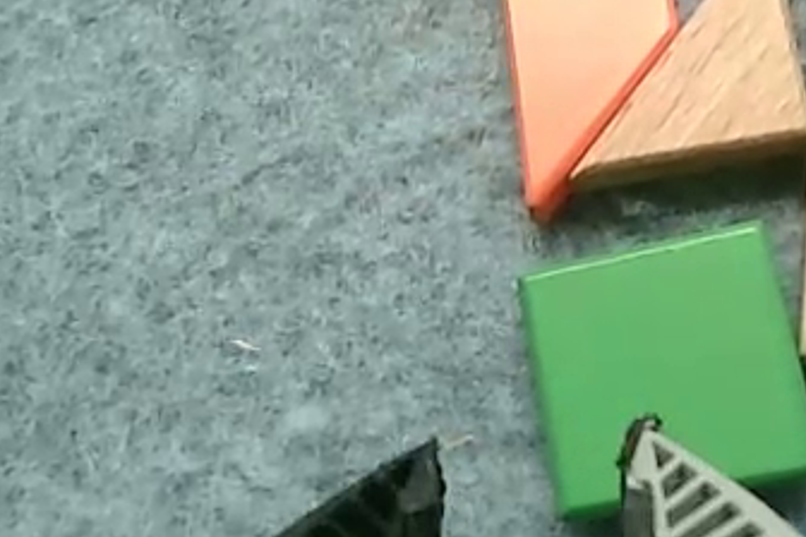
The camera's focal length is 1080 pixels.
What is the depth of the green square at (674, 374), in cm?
14.3
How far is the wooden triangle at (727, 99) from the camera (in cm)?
15.2
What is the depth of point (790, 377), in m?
0.141
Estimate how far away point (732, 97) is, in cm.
15.2
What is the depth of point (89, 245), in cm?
18.1
